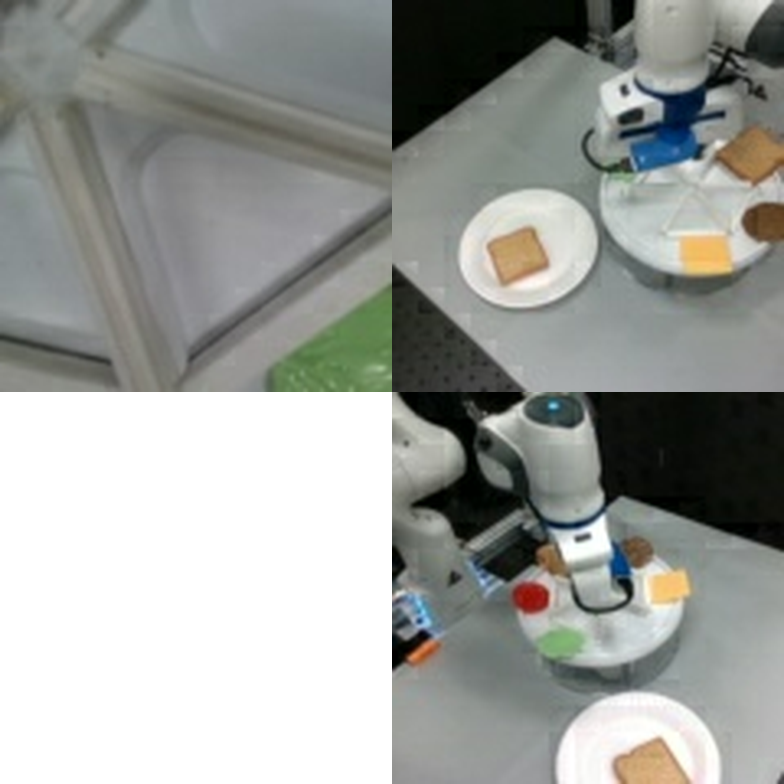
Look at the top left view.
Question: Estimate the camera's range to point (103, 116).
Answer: Point (103, 116) sits about 10 cm away.

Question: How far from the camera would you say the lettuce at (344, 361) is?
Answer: The depth is 13 cm.

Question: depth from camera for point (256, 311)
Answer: Its depth is about 12 cm.

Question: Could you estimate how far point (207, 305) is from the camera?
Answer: 13 cm from the camera.

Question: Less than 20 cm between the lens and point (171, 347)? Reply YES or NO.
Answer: YES

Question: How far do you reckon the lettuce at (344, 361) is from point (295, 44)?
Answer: It's about 8 cm.

